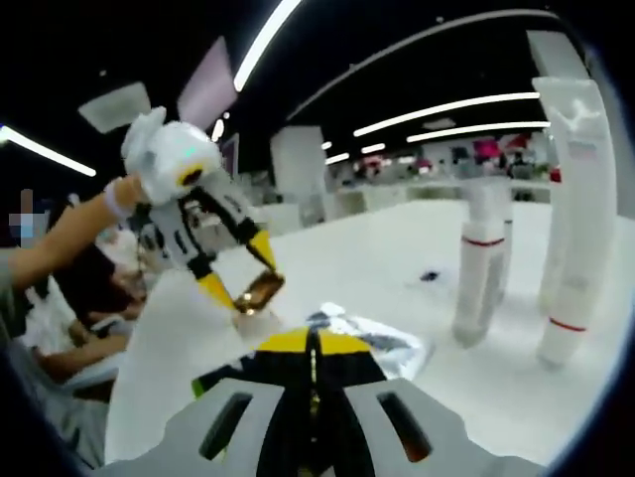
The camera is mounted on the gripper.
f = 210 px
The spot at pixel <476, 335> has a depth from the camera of 4.6 inches.
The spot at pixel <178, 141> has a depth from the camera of 5.3 inches.
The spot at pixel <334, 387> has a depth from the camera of 2.4 inches.
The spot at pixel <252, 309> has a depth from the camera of 8.3 inches.
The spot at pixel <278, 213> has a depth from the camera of 86.8 inches.
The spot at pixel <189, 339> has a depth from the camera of 7.4 inches.
